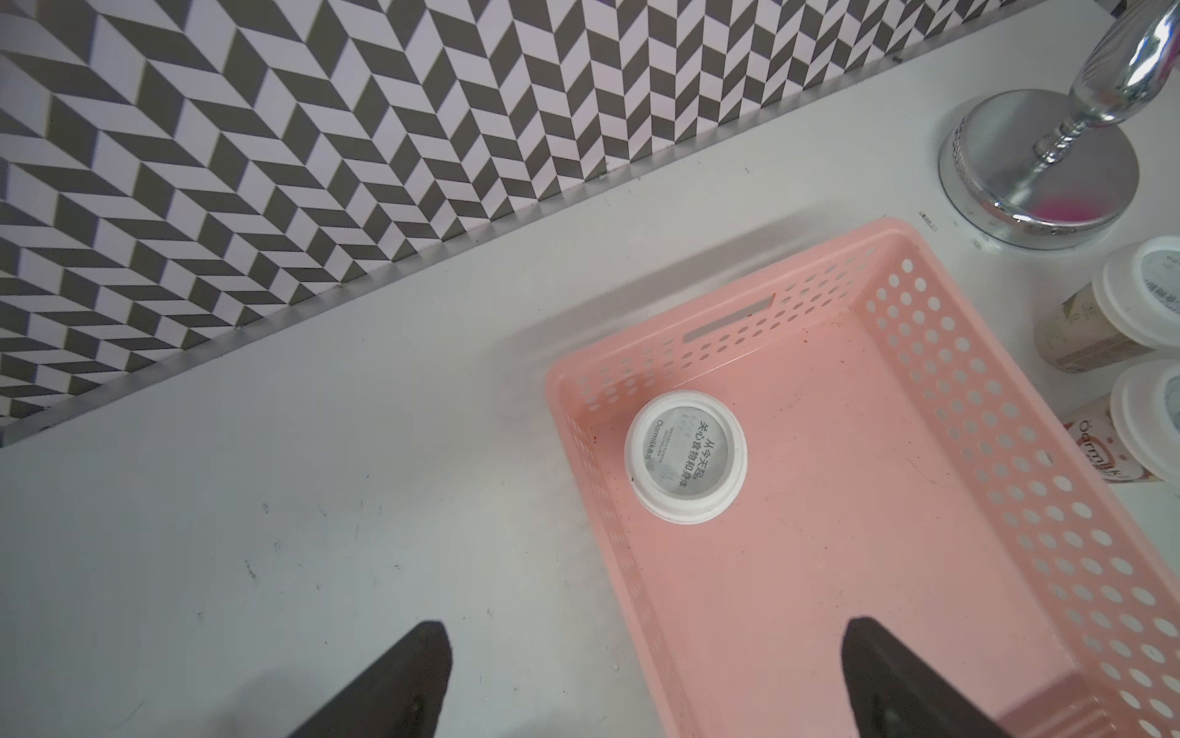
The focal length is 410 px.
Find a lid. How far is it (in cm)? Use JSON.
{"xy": [686, 439], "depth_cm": 24.3}
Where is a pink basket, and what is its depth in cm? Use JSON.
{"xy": [924, 508], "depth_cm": 29.2}
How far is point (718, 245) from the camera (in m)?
0.375
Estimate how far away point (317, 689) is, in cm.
27.9
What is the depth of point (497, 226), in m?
0.402
